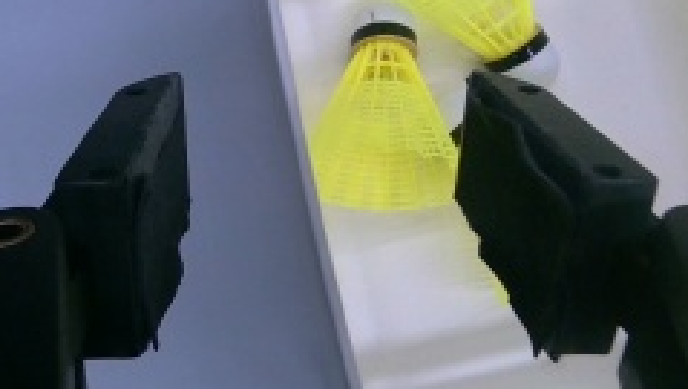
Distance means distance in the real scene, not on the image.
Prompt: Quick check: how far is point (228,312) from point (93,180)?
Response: About 18.8 centimeters apart.

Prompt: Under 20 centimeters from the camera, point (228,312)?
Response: no

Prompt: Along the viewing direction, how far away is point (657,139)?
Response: That's 27.8 centimeters.

